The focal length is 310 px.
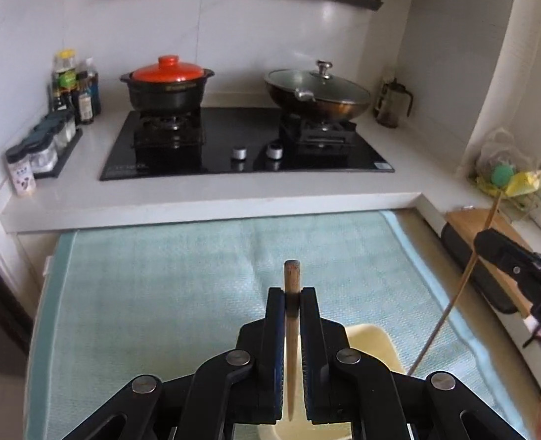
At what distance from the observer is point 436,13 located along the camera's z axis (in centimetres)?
79.1

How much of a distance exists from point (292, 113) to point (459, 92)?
56.0 cm

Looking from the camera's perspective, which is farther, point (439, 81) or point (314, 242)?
point (439, 81)

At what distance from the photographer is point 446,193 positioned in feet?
2.471

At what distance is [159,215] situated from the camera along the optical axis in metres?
0.596

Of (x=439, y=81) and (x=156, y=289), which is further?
(x=439, y=81)

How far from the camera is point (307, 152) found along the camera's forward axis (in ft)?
2.661

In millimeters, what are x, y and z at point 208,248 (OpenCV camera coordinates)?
(-121, 54, 584)

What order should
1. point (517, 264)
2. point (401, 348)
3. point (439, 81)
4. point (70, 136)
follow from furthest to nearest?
point (439, 81) → point (70, 136) → point (401, 348) → point (517, 264)

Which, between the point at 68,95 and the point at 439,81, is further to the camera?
the point at 439,81

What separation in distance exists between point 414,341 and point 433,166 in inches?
24.84

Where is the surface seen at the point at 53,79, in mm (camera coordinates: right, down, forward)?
(-686, -432, 700)

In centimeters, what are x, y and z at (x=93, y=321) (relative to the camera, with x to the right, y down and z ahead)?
(-29.7, 16.7, 42.8)

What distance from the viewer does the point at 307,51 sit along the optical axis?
995 mm

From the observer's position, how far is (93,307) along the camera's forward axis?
17.58 inches

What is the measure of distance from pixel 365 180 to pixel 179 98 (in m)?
0.513

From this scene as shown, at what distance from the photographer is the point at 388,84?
1.038 metres

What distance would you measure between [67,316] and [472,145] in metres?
1.123

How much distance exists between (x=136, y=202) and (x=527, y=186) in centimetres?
100.4

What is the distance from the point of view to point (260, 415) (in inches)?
2.57

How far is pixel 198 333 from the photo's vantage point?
44.8 cm

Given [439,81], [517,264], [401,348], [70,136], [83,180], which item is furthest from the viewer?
[439,81]

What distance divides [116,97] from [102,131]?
0.724 feet
